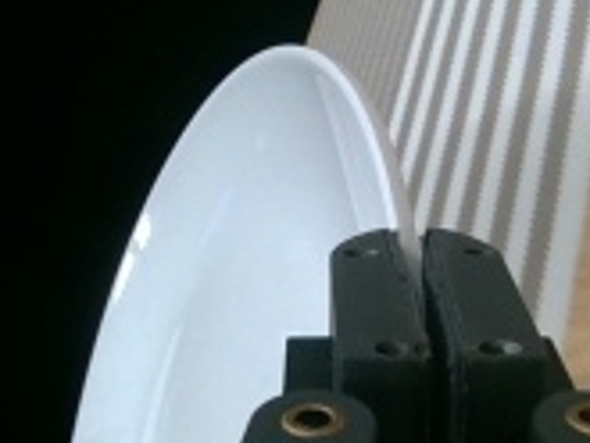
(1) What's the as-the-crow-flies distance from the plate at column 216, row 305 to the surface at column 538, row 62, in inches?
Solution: 7.1 inches
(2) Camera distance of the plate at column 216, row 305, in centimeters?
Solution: 23.7 centimeters
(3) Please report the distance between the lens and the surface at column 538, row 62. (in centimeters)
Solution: 32.6 centimeters
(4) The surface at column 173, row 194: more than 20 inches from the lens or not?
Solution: nope
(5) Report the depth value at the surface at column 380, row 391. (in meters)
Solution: 0.077 meters
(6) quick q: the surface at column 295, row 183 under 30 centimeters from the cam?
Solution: yep
